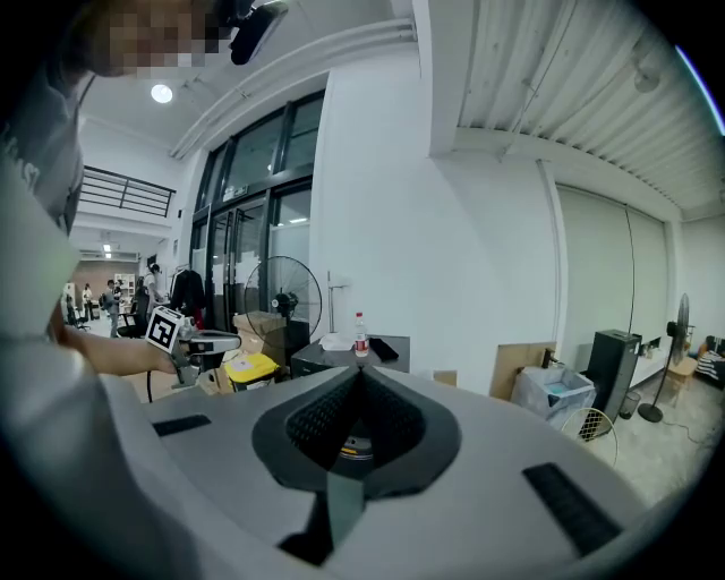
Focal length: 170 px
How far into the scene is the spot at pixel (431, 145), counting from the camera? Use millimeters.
1129

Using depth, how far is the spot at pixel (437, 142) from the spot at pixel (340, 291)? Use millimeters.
1516

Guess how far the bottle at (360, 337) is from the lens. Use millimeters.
819

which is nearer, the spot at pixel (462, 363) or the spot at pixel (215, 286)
spot at pixel (462, 363)

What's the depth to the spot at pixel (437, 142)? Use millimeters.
1079

